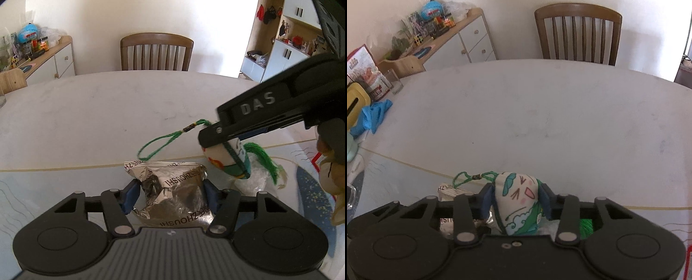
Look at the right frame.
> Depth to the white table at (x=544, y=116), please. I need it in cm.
About 27.2 cm.
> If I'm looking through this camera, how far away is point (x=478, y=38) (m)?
Approximately 0.830 m.
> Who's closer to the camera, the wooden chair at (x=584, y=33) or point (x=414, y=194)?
Should be point (x=414, y=194).
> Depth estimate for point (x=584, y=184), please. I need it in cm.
Point (x=584, y=184) sits about 19.8 cm away.
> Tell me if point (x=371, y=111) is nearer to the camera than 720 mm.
Yes.
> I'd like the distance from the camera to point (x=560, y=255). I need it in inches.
1.8 in.
